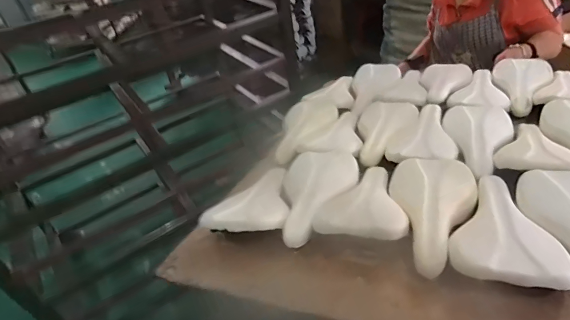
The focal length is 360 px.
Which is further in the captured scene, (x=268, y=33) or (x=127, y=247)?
(x=127, y=247)

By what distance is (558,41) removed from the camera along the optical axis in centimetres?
101.3

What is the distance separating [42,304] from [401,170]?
1454 millimetres

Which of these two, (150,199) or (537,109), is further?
(150,199)

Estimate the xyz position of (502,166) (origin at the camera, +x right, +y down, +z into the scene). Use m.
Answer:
(0.352, 0.010, 0.551)

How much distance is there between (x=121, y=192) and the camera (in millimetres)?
2611

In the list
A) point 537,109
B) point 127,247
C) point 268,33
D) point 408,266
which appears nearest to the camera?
point 408,266

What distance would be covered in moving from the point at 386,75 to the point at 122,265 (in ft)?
6.25

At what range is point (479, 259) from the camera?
38.3 cm

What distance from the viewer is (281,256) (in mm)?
518

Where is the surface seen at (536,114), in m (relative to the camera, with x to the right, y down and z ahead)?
(0.521, -0.094, 0.695)

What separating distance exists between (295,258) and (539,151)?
1.366ft

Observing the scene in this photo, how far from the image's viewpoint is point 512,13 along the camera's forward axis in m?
1.02

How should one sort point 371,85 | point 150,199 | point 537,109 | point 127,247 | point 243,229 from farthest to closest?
1. point 150,199
2. point 127,247
3. point 371,85
4. point 537,109
5. point 243,229

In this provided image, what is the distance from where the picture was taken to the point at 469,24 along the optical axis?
3.524ft

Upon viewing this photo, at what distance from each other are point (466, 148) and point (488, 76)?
1.102 ft

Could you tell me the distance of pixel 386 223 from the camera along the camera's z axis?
0.46 metres

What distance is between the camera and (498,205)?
18.25 inches

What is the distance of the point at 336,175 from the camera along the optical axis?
24.39 inches

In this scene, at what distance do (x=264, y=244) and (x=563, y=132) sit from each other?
1.869 feet

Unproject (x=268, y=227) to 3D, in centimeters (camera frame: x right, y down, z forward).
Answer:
(-2.1, 9.6, 52.4)

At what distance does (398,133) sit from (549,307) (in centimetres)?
39.5

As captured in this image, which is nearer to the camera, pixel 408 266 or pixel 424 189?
pixel 408 266
